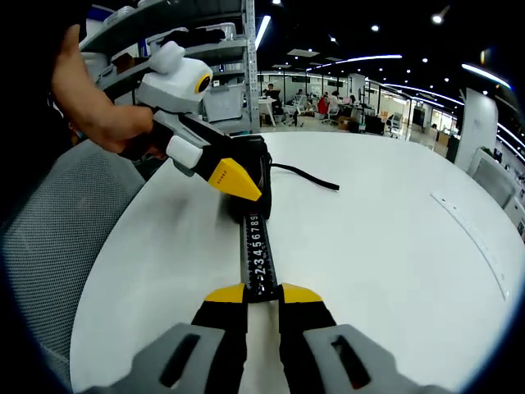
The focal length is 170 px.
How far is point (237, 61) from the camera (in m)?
1.12
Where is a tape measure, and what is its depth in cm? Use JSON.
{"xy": [259, 278], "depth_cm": 12.0}
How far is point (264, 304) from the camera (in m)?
0.12
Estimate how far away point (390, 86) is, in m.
3.74
